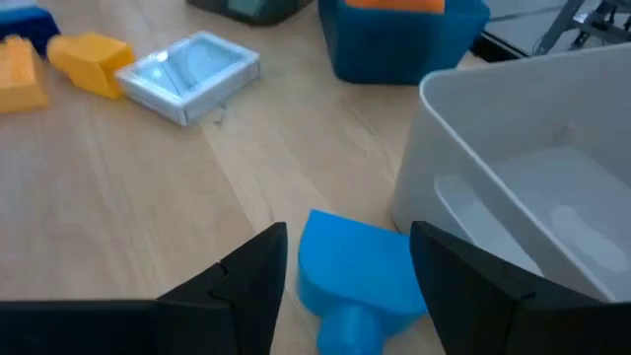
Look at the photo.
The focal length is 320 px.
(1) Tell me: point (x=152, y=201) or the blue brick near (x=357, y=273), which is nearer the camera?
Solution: The blue brick near (x=357, y=273)
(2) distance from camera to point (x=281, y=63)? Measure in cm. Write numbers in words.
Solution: Thirty centimetres
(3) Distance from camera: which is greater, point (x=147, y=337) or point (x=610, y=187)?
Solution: Point (x=610, y=187)
